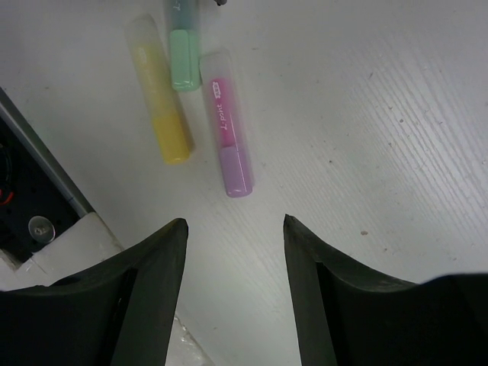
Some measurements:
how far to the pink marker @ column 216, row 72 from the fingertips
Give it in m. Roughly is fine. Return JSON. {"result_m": 0.14}
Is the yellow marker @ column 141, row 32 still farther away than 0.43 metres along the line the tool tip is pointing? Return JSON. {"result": false}
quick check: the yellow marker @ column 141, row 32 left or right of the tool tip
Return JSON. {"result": "left"}
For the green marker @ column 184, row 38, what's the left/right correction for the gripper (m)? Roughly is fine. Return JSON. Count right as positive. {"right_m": -0.04}
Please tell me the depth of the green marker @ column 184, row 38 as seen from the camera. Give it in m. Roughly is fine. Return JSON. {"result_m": 0.23}
